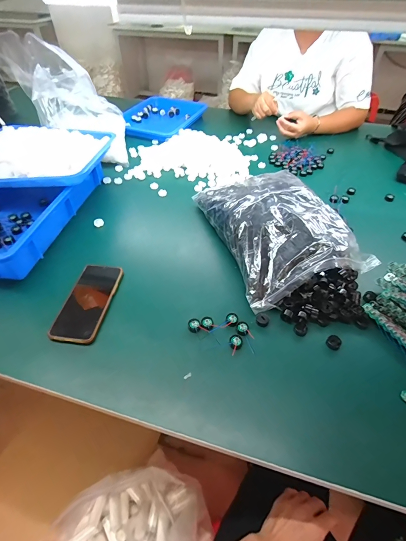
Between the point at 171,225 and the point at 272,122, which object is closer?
the point at 171,225

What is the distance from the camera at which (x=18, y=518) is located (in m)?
0.897

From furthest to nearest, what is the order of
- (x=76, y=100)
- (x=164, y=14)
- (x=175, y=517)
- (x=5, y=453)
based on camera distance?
(x=5, y=453), (x=76, y=100), (x=175, y=517), (x=164, y=14)

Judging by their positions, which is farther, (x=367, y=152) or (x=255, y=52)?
(x=255, y=52)

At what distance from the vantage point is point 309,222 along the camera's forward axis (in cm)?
52.0

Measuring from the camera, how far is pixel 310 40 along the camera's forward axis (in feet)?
3.046

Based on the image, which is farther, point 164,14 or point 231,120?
point 231,120

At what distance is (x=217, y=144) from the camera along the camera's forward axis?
33.92 inches

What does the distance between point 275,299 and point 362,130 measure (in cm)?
88.8

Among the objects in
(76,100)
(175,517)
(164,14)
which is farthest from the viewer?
(76,100)

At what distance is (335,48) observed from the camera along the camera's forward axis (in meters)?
0.921

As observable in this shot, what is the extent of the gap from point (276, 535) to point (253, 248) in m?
0.424

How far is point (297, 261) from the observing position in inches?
19.44

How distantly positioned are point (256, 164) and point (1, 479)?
1277mm

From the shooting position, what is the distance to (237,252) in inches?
21.41

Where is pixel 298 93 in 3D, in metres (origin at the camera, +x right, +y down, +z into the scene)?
(0.341, -0.629, 1.020)

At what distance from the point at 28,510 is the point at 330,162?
1.436 m

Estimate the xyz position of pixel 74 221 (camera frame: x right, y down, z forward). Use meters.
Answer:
(-0.302, -0.116, 0.674)

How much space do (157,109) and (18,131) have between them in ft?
1.903

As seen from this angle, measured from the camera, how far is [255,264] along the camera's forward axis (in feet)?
1.677

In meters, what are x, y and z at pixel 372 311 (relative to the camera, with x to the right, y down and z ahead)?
(0.284, 0.069, 0.479)

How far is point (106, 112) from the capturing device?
35.53 inches

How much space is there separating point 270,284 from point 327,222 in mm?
157
